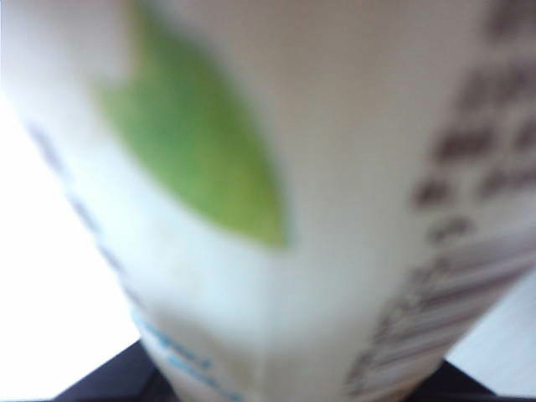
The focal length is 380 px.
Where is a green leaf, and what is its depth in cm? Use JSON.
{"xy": [177, 113], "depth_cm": 3.6}
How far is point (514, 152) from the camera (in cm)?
4.6
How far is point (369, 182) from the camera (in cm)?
3.9
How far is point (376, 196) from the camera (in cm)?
4.0
